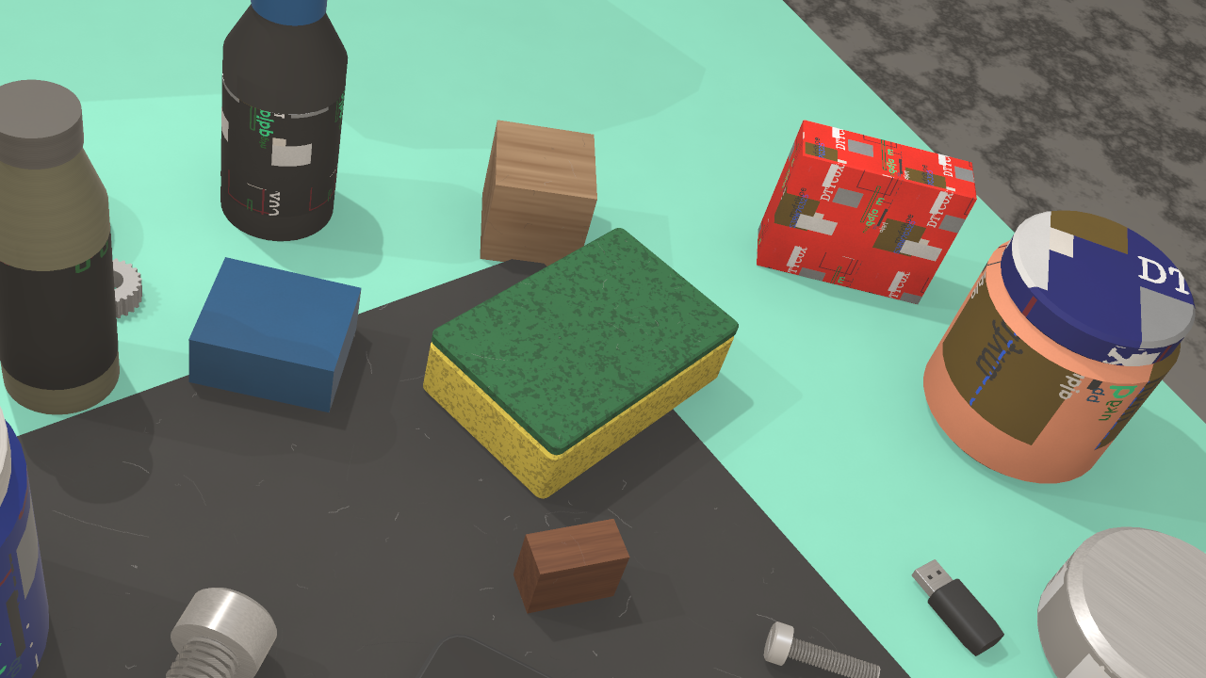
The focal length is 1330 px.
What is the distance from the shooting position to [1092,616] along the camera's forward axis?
51.0cm

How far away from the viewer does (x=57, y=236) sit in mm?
448

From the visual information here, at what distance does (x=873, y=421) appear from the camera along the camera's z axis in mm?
605

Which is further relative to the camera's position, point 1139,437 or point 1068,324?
point 1139,437

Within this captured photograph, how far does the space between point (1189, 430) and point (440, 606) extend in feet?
1.258

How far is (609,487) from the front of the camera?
543 mm

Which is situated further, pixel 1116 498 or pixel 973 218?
pixel 973 218

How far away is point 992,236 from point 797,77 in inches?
5.95

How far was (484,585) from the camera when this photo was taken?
0.499m

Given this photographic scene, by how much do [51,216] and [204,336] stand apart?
0.291 ft

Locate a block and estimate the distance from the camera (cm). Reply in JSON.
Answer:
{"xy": [537, 193], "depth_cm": 59.2}

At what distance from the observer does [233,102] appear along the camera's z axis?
1.809 ft

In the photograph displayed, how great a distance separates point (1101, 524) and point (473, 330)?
293 millimetres

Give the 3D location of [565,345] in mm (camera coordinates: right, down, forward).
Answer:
(-15, 2, 542)

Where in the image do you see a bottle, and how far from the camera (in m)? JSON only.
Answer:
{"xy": [53, 255], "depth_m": 0.452}

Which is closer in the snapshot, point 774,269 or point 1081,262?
point 1081,262

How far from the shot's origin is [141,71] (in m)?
0.657

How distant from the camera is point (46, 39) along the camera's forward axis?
658 millimetres

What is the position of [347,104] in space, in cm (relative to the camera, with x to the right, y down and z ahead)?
(-13.0, -11.9, 67.4)
